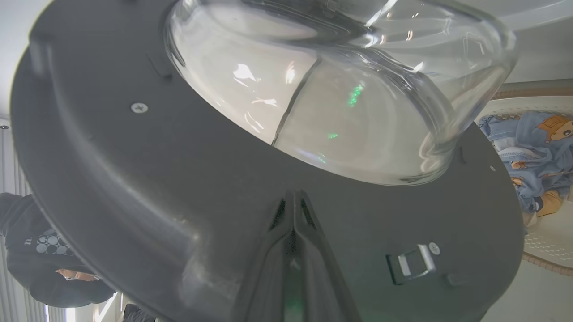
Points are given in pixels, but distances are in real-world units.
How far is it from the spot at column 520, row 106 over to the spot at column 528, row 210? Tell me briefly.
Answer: The distance is about 16.8 centimetres.
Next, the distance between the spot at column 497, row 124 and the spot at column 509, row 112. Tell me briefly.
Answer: Around 2.6 centimetres, point to point.
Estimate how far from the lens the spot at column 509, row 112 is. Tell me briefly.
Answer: It's roughly 35.0 centimetres from the lens.
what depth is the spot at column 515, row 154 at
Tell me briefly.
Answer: Roughly 32.4 centimetres.
